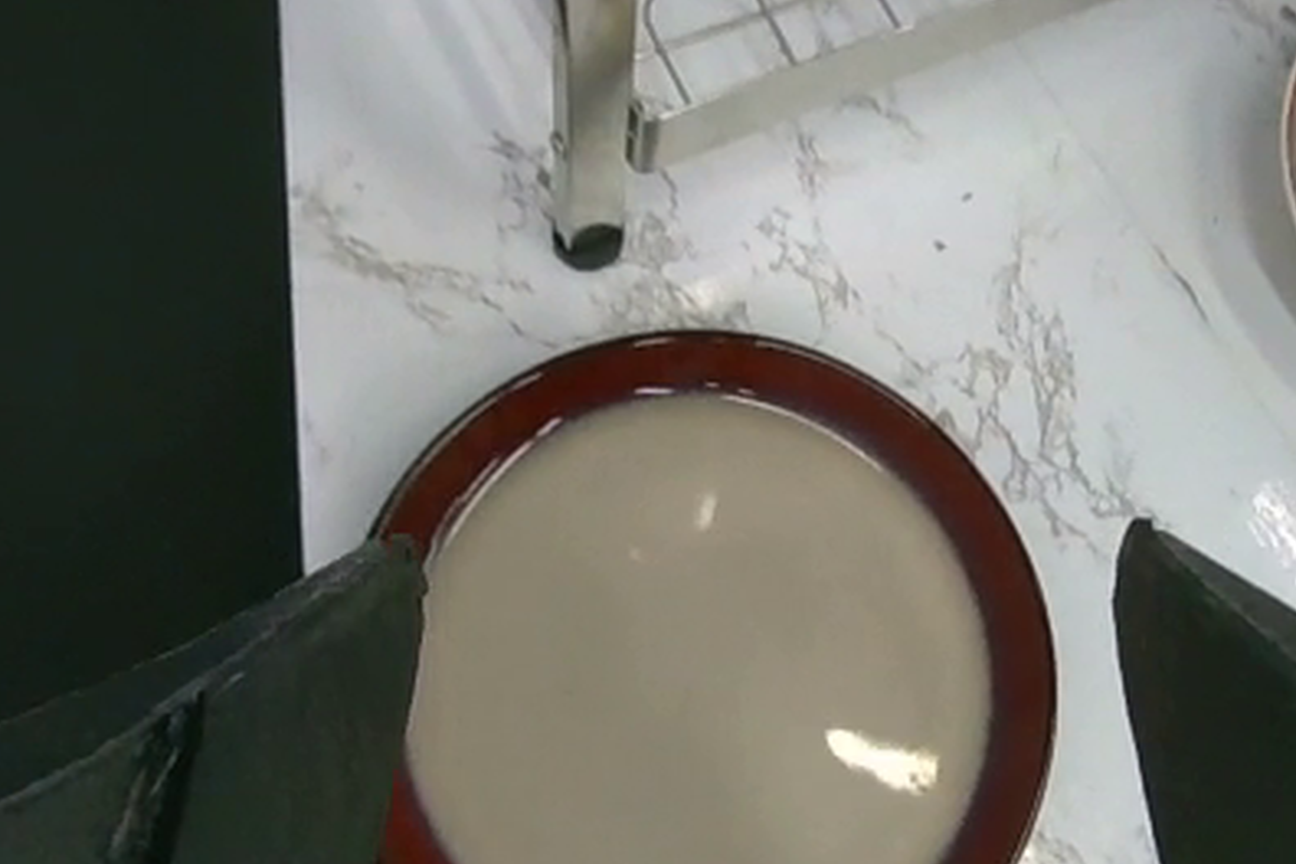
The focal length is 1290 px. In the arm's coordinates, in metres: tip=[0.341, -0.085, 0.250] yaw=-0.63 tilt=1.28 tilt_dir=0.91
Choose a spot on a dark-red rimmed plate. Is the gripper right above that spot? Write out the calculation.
Dark-red rimmed plate: pixel (711, 698)
Spot straight below the gripper: (679, 789)
Offset right in the picture ≈ 0.008 m
Offset up in the picture ≈ 0.026 m
Picture right, in the arm's axes = (cos(yaw), sin(yaw)) = (cos(-0.63), sin(-0.63)) = (0.808, -0.589)
Picture up, in the arm's axes = (-sin(yaw), cos(yaw)) = (0.589, 0.808)
Move = offset right * picture right + offset up * picture up = 0.008 * (0.808, -0.589) + 0.026 * (0.589, 0.808) = (0.022, 0.016) m
Target = tip + move = (0.341, -0.085) + (0.022, 0.016) = (0.363, -0.069) m
Length of the move = sqrt(0.022^2 + 0.016^2) = 0.027 m
Lined up (within 0.02 m)? 0.027 >= 0.02, so no
